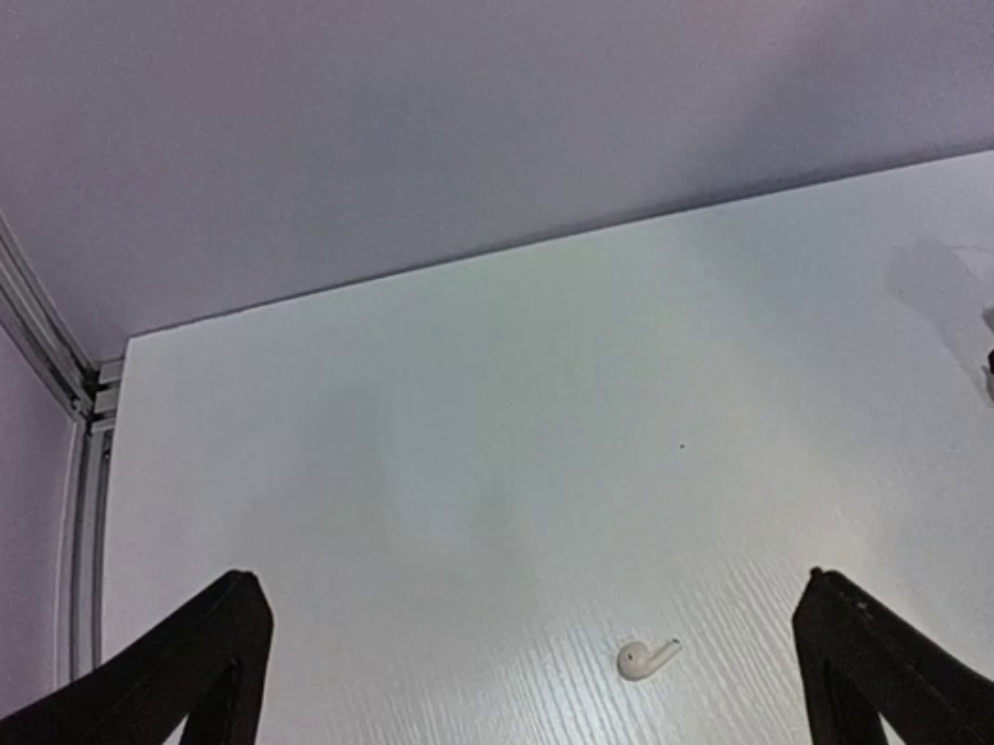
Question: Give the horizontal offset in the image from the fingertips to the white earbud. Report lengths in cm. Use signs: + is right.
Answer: 5.3

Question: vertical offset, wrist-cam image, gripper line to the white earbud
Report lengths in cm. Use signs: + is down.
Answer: 19.1

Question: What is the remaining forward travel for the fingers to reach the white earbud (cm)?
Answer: 10.7

